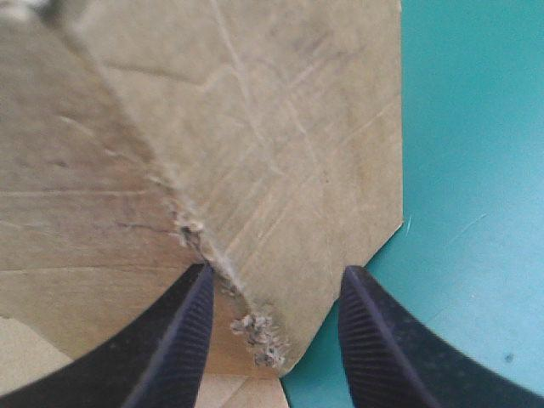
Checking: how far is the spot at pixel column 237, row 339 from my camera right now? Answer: about 16.9 centimeters
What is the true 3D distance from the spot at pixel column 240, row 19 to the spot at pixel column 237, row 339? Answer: about 12.4 centimeters
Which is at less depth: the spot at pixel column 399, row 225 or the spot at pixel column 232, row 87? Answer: the spot at pixel column 232, row 87
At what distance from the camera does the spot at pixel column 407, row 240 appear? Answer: about 23.0 centimeters
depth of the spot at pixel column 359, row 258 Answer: about 21.2 centimeters
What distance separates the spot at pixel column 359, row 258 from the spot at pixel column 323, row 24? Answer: about 12.9 centimeters
